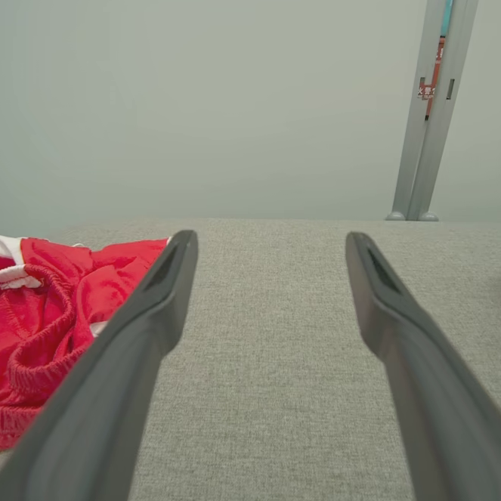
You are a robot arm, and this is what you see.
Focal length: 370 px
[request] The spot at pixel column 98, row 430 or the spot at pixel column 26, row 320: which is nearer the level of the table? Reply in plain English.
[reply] The spot at pixel column 26, row 320 is lower.
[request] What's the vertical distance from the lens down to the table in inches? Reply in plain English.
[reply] It's 8.1 inches up.
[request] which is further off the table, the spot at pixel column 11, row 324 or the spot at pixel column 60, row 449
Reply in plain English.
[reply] It's the spot at pixel column 60, row 449.
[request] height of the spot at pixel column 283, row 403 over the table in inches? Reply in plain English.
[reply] It's 0.0 inches up.
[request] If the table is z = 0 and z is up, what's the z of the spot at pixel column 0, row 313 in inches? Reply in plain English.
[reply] Its height is 1.0 inches.
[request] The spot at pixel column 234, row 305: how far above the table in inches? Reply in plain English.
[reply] Its height is 0.0 inches.
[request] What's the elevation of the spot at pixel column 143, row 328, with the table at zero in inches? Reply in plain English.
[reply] It's 5.9 inches up.
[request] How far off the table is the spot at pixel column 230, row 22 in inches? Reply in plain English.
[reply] It's 7.9 inches up.
